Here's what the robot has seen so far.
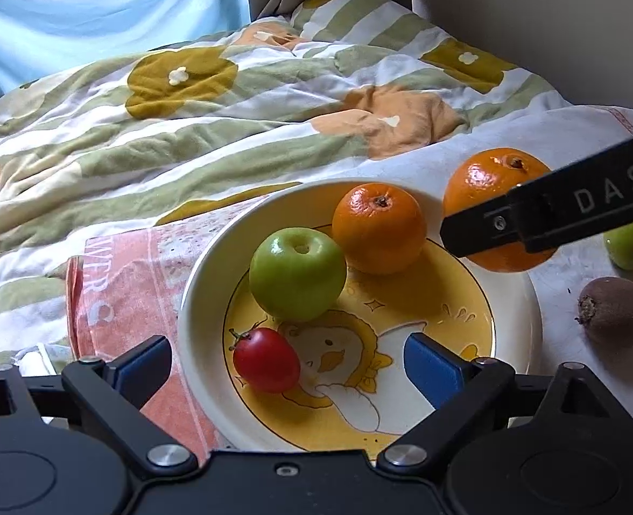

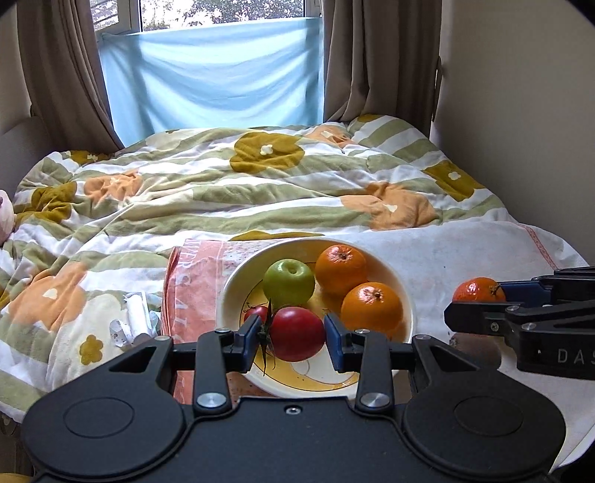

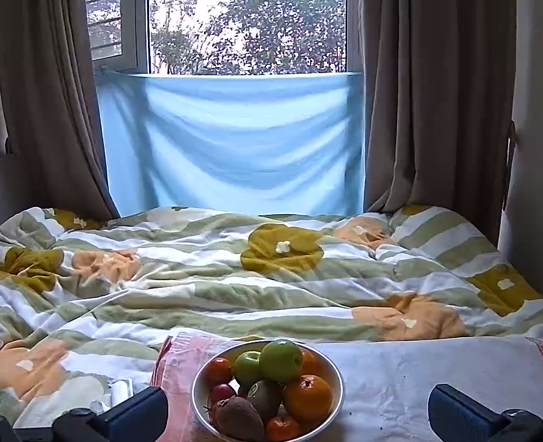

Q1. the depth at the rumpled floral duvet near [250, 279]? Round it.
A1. Its depth is about 114 cm.

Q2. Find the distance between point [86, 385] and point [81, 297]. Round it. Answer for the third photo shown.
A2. That's roughly 39 cm.

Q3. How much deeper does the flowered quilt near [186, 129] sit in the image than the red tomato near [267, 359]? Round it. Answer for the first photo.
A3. It's 50 cm farther away.

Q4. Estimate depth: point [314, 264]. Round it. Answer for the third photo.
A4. Depth: 116 cm.

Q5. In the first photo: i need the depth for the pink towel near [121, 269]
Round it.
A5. 27 cm, roughly.

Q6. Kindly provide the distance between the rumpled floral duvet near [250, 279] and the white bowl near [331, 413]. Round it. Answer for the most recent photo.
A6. It comes to 71 cm.

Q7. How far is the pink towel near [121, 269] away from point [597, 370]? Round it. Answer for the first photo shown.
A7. About 34 cm.

